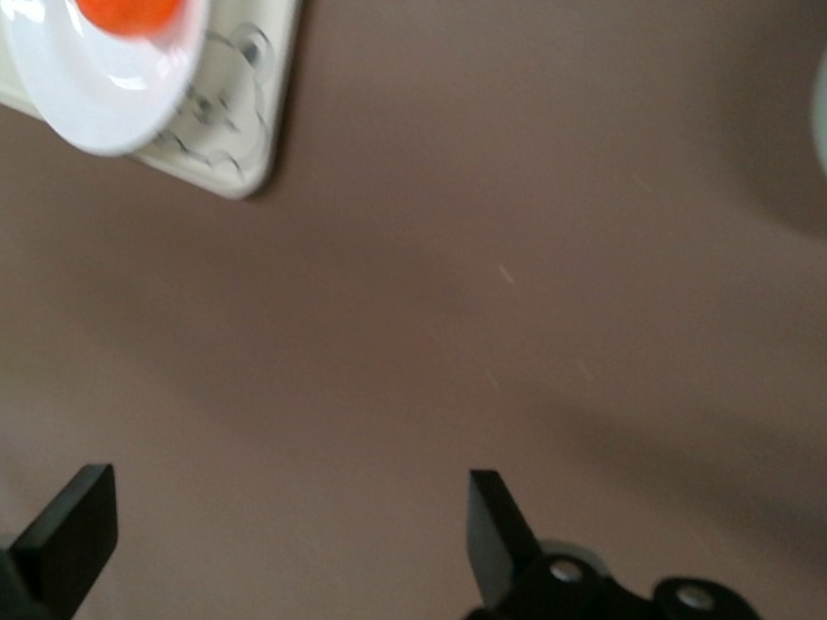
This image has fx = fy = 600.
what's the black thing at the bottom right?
It's one of the gripper's fingers, with metal fasteners on it.
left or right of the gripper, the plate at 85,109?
left
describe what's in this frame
A brown surface seen from above, with a white dish holding something orange on a cream tray at the top left, dark gripper fingers at the bottom, and a bit of a pale object at the right edge.
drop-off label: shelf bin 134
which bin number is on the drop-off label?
Bin 134
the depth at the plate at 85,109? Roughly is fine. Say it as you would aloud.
forty-six centimetres
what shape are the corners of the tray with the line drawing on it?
The visible corner is rounded.
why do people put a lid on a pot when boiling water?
It traps heat so the water boils faster.
